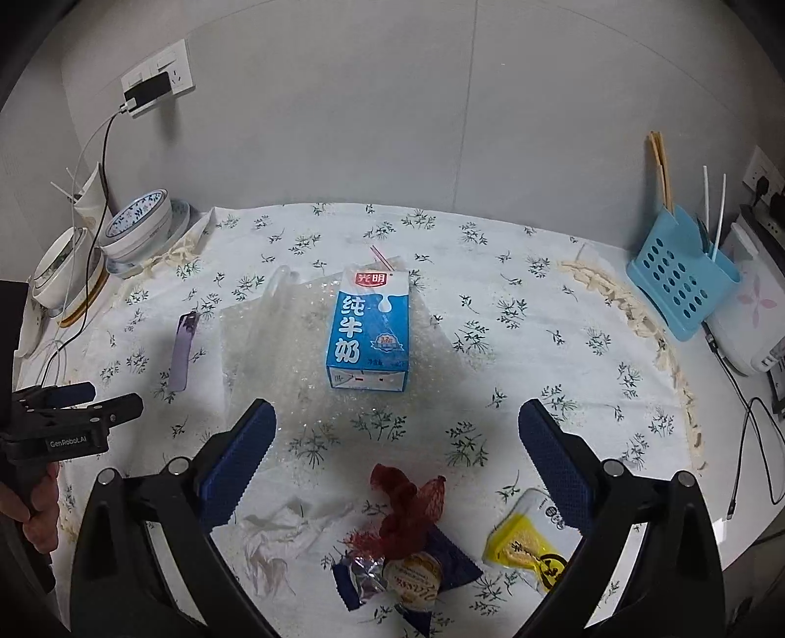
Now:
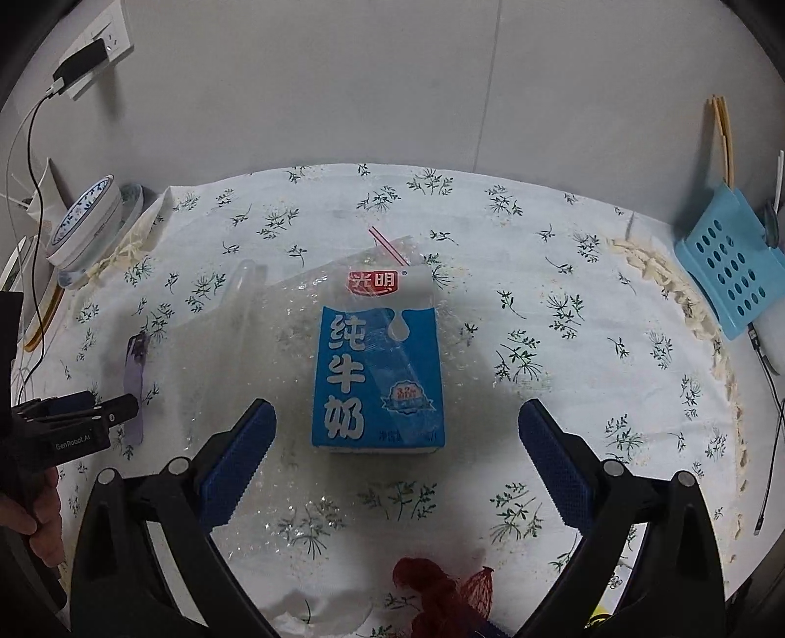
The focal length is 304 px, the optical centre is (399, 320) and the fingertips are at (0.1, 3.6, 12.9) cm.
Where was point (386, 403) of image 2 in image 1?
[373, 344]
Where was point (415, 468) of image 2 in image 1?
[392, 403]
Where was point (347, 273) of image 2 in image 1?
[354, 273]
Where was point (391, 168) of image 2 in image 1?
[390, 208]
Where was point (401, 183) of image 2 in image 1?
[396, 220]
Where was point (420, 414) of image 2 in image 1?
[393, 352]
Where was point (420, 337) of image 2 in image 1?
[398, 311]
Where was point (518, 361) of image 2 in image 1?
[470, 340]
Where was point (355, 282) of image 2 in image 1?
[360, 278]
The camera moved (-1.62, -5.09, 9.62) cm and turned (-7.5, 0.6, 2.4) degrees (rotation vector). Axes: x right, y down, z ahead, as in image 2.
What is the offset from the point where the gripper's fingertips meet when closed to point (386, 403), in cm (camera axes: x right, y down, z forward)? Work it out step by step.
Same point in image 1: (373, 344)
Lens distortion: small
Without the rotation = (373, 344) rotated by (7.5, -0.6, -2.4) degrees = (370, 305)
Shift in y = 305 - 403 = -98 px
Pixels from centre = 305 - 320 = -15 px
Depth = (focal length * move down - pixels from centre * move ahead) / shift = (304 * (-5.09) - (-15) * 9.62) / (-98) = (-1547.36 - (-144.3)) / (-98) = -1403.06 / (-98) = 14.3 cm
Right of the camera = (x - centre x) * depth / focal length = (386 - 399) * 14.3 / 304 = -0.6 cm
Down from the camera = (y - centre y) * depth / focal length = (403 - 320) * 14.3 / 304 = 3.9 cm
From the fingertips = (right, down, depth) - fingertips = (-0.6, 3.9, 14.3) - (0.1, 3.6, 12.9) = (-0.7, 0.3, 1.4) cm
Between the fingers? maybe
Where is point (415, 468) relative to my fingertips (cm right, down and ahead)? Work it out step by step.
Same point in image 1: (392, 403)
Lens distortion: too large to triangulate
Depth: about 16.9 cm
Right of the camera: about 1.0 cm
Down from the camera: about 9.1 cm
From the fingertips = (right, down, depth) - fingertips = (1.0, 9.1, 16.9) - (0.1, 3.6, 12.9) = (0.9, 5.5, 4.0) cm
Between the fingers? no
